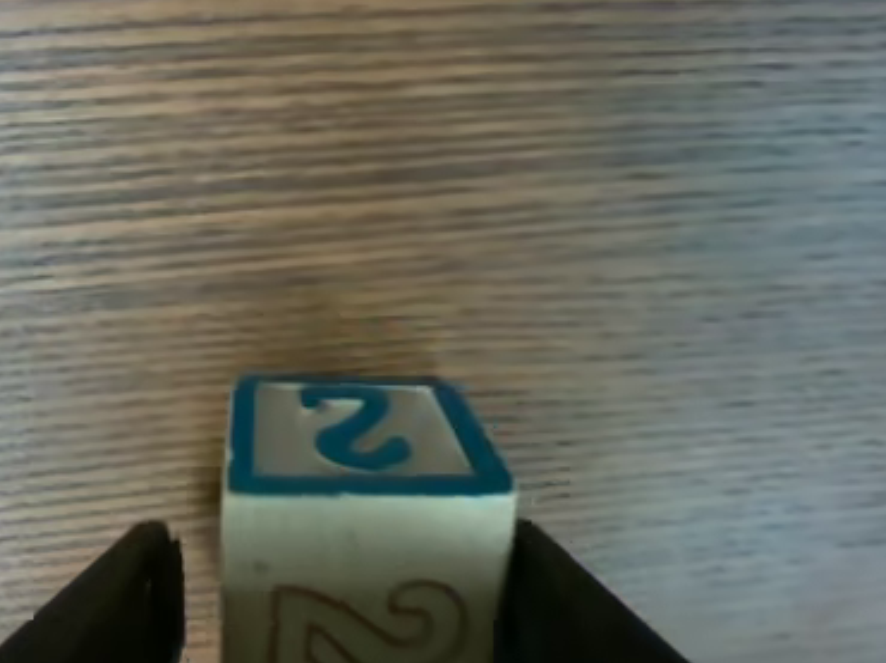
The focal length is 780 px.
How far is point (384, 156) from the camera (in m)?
0.10
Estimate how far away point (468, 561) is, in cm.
7.9
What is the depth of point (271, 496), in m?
0.08
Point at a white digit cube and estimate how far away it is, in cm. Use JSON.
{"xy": [369, 491], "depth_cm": 7.8}
